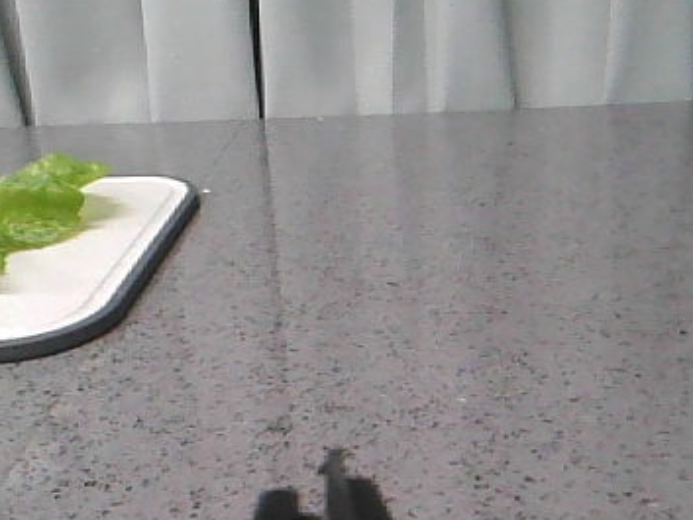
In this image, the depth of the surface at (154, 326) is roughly 40.8cm.
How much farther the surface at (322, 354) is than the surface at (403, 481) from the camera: 8.4cm.
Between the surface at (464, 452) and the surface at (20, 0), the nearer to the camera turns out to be the surface at (464, 452).
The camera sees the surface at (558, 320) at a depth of 39.8cm.
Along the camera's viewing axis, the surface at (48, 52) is 76.7cm out.
